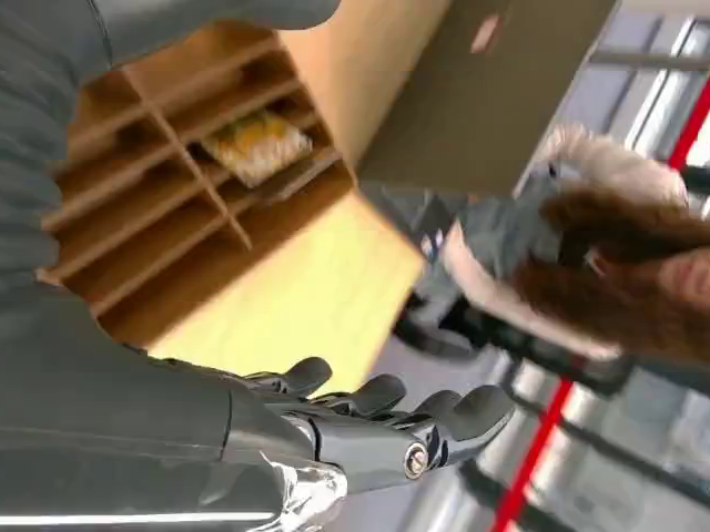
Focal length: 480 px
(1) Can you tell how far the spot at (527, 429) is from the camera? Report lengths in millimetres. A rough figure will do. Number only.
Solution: 3397
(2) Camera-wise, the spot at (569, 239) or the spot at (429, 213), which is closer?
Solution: spot at (429, 213)
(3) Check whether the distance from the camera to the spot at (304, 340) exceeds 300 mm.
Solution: Yes
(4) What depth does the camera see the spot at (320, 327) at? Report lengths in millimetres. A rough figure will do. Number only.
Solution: 607
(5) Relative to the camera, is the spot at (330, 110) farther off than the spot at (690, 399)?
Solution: No
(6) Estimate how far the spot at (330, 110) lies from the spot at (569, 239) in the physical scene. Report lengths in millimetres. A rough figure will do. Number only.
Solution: 590
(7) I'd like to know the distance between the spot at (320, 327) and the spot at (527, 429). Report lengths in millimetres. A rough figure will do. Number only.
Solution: 3263
